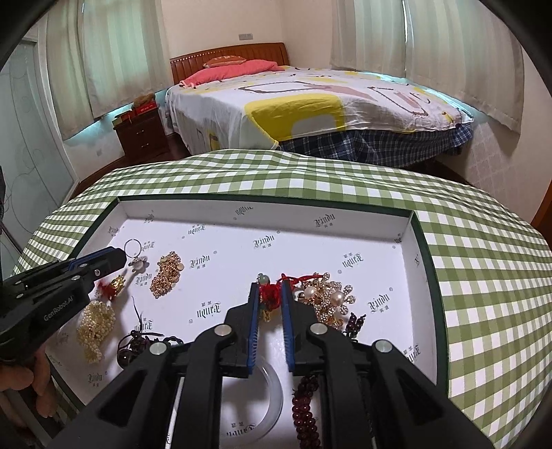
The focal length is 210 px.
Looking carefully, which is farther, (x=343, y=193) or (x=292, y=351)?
(x=343, y=193)

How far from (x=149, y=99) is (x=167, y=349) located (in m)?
2.20

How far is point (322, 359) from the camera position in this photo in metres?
0.07

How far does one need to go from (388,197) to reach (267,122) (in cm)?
25.1

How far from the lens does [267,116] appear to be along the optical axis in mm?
337

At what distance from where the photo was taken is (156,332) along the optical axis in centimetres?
13.5

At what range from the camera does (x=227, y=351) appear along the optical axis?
2.78 inches

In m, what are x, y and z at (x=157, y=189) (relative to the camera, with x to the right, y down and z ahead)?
(-0.166, -0.071, 0.279)

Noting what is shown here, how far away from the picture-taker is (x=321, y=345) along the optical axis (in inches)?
2.77

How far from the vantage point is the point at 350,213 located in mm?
166

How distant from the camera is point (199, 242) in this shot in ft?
0.64

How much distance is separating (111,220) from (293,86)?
1.810 feet

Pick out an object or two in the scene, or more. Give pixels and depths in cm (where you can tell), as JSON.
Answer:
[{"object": "pearl brooch", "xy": [324, 297], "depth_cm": 13.0}, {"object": "bed", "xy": [311, 97], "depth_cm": 35.7}, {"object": "red knot charm", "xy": [270, 294], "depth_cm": 12.8}, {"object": "clear bangle", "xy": [274, 387]}]

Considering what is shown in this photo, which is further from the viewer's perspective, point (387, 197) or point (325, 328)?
point (387, 197)

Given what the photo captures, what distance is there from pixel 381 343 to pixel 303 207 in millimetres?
129

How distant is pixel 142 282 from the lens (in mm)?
169

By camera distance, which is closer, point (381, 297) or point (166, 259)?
point (381, 297)

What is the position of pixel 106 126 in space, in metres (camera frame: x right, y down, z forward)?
(-1.738, -1.180, 1.519)
